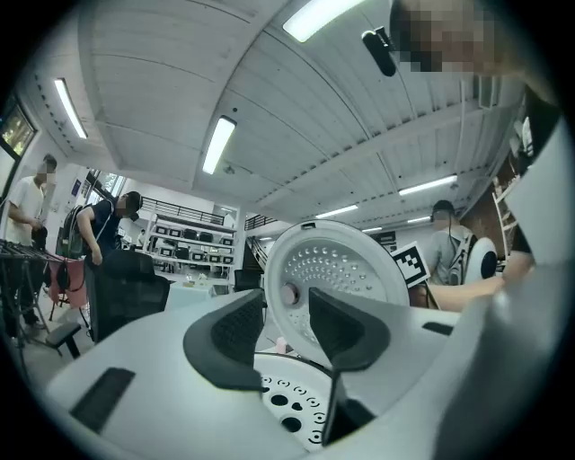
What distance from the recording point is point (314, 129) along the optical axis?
1.595 m

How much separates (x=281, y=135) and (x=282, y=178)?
107.9 centimetres

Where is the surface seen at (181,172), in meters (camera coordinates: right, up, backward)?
(-2.194, 1.119, -2.340)

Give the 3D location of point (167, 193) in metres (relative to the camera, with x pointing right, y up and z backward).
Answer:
(-6.235, 1.654, -5.703)

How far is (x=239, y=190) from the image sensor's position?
3255mm

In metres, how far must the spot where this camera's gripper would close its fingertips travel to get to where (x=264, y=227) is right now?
6.020

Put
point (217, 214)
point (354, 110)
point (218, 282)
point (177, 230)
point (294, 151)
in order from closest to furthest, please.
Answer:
point (354, 110) < point (294, 151) < point (177, 230) < point (218, 282) < point (217, 214)

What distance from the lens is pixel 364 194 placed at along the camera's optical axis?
3058 millimetres

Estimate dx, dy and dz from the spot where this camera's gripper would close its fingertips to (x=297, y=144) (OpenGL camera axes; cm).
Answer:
(17.4, 127.6, -175.4)

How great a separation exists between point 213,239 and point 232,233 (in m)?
0.601

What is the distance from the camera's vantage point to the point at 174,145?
1.673 metres

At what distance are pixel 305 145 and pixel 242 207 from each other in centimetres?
246.8

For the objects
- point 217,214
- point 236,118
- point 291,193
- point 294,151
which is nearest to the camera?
point 236,118

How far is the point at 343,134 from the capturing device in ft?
5.254

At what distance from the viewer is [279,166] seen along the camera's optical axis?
2.396 metres

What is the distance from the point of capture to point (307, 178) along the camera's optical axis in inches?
98.17

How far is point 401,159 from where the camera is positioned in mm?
1804

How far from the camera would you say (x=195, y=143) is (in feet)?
5.571

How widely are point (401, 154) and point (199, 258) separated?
4276 millimetres

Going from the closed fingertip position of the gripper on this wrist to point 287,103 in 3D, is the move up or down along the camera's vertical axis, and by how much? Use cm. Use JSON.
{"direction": "up", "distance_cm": 145.9}

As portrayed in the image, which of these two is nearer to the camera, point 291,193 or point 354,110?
point 354,110

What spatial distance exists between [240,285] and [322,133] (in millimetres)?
2787

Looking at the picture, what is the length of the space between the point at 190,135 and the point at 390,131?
2850 millimetres

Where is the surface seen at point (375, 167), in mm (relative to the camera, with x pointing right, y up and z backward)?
(1665, 1062, -2120)

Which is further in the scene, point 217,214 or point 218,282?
point 217,214

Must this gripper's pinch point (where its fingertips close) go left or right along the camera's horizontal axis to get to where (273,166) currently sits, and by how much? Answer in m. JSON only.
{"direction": "left", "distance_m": 0.236}

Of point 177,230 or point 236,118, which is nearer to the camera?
point 236,118
